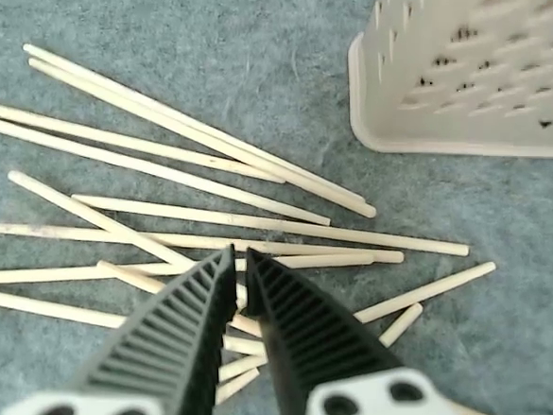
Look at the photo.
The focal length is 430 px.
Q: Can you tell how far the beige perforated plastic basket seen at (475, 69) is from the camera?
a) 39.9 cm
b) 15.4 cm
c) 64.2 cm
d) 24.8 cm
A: b) 15.4 cm
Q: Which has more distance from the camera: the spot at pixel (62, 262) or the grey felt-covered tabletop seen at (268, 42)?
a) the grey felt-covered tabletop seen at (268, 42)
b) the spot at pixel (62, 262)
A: a) the grey felt-covered tabletop seen at (268, 42)
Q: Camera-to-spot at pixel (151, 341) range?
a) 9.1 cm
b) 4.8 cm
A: a) 9.1 cm
